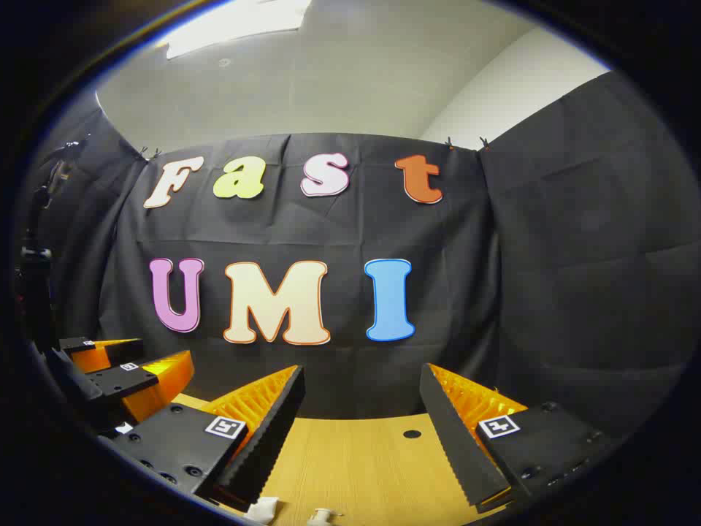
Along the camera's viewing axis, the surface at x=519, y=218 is 0.681 metres out.
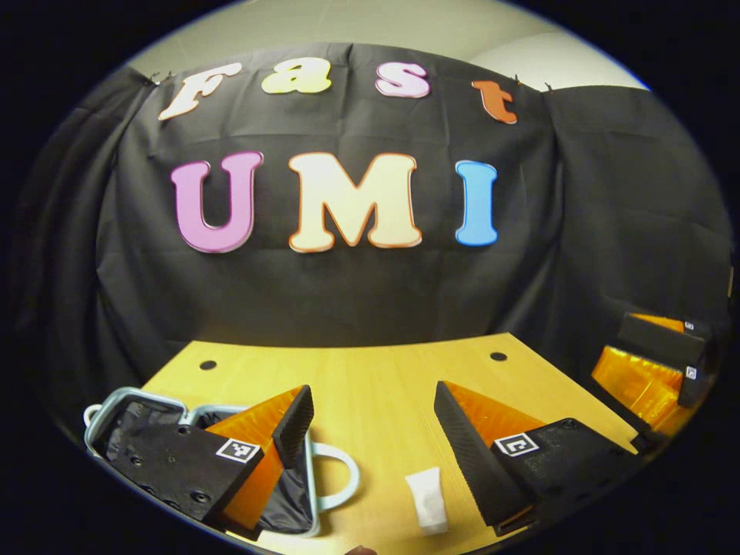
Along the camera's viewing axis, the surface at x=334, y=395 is 0.402 metres out.
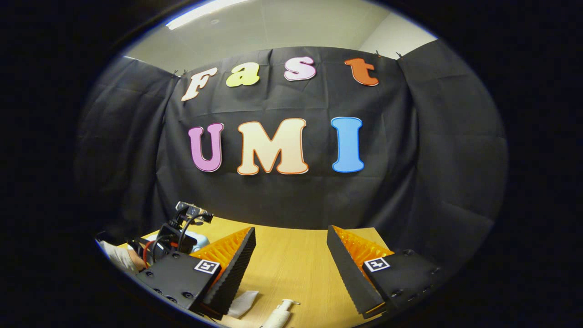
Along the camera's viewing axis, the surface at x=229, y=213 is 0.805 metres out.
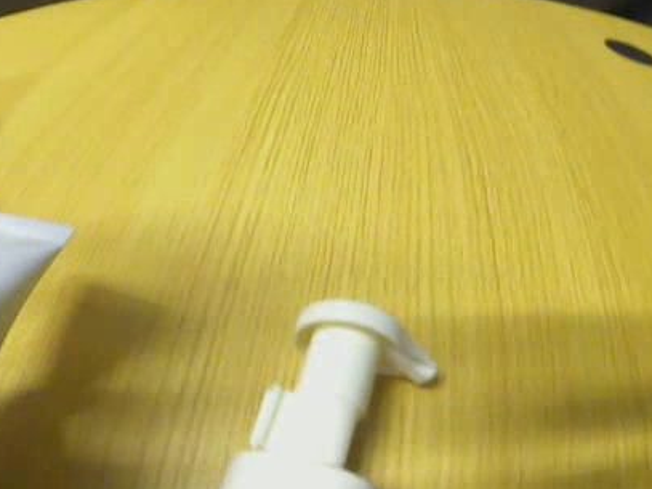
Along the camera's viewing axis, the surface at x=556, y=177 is 0.267 metres out.
